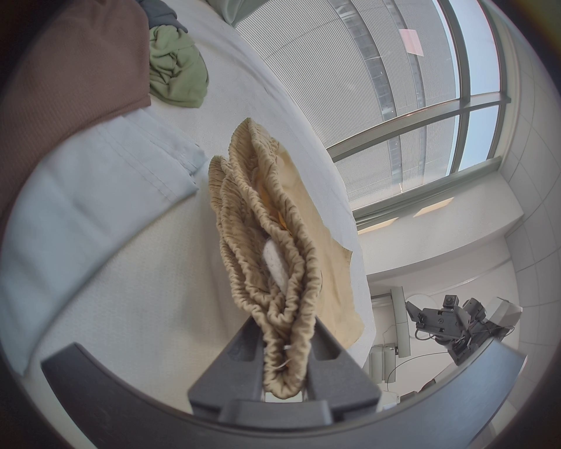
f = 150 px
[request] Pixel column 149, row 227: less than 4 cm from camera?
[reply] no
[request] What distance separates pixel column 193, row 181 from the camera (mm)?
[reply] approximately 119 mm
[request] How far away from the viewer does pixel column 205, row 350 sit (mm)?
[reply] approximately 85 mm
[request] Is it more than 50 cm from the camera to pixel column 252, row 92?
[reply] no
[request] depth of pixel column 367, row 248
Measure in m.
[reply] approximately 1.880 m
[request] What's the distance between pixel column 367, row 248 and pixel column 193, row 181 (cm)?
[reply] approximately 219.5 cm
